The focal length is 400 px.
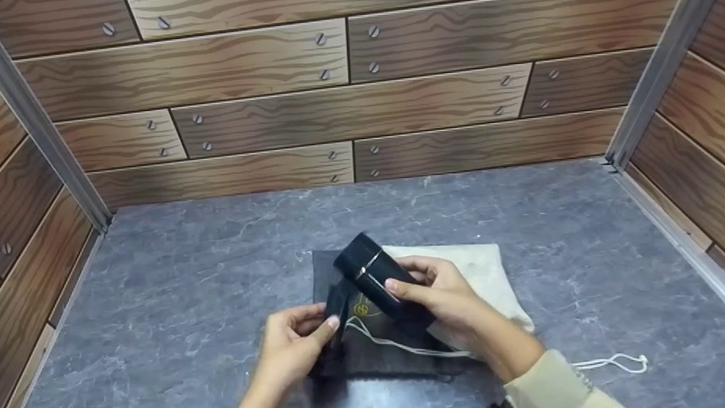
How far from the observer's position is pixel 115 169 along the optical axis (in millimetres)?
821

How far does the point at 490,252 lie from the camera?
0.699 m

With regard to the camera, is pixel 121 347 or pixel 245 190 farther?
pixel 245 190

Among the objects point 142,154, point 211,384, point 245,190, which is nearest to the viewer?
point 211,384

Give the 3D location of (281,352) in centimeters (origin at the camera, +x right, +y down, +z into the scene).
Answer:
(-9.7, 17.6, 46.5)

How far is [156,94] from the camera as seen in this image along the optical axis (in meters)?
0.725

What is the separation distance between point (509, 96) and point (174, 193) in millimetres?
749

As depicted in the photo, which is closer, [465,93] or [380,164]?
[465,93]

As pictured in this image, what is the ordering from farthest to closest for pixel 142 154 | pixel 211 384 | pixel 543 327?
pixel 142 154, pixel 543 327, pixel 211 384

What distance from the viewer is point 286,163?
2.878ft

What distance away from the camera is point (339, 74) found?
75.3cm

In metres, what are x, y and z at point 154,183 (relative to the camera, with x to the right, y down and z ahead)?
(-0.467, -0.046, 0.854)

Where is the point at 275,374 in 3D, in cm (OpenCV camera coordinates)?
(-10.0, 19.5, 44.7)

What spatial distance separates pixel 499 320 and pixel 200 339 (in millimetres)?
463

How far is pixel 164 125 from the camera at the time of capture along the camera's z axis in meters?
0.763

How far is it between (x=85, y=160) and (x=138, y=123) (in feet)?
0.540

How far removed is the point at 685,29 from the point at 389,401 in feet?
2.704

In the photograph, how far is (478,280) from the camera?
66.0cm

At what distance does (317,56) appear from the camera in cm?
72.3

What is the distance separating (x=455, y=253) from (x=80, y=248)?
30.44 inches

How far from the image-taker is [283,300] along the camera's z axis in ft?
2.263

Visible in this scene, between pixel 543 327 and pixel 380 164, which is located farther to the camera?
pixel 380 164

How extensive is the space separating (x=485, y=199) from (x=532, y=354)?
0.433m
